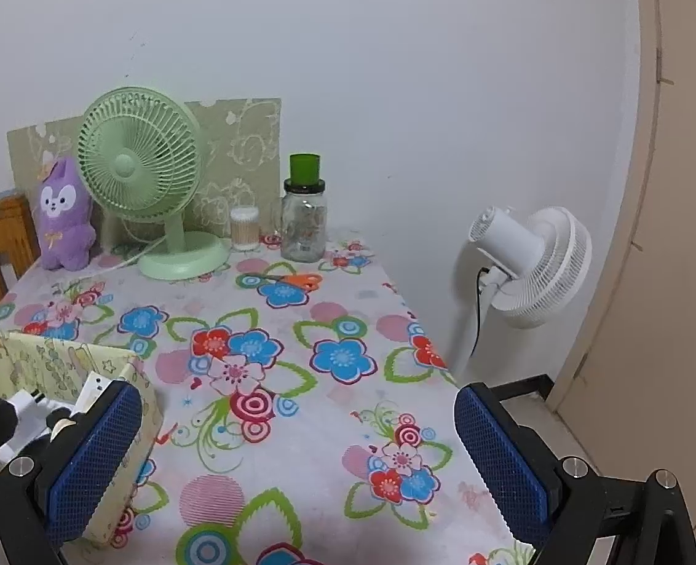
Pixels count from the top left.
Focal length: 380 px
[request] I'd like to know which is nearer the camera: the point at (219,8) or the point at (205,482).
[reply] The point at (205,482)
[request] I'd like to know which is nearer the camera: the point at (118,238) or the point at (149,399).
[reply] The point at (149,399)
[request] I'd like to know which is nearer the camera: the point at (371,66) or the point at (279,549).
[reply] The point at (279,549)
